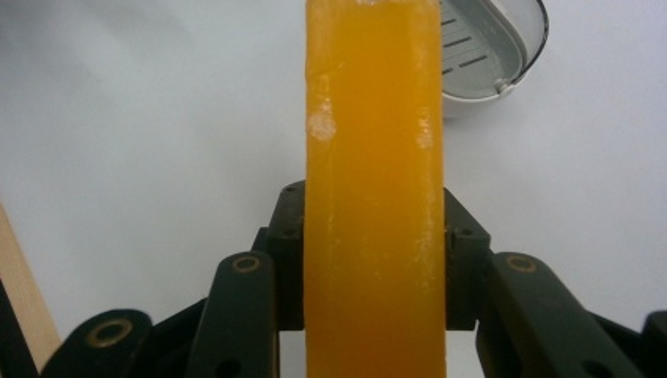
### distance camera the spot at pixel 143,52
Approximately 25.6 cm.

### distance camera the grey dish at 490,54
Approximately 20.2 cm.

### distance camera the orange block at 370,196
Approximately 7.0 cm.

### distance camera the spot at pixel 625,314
Approximately 20.0 cm.

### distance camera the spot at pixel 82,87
Approximately 24.9 cm.

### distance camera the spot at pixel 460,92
Approximately 18.8 cm.

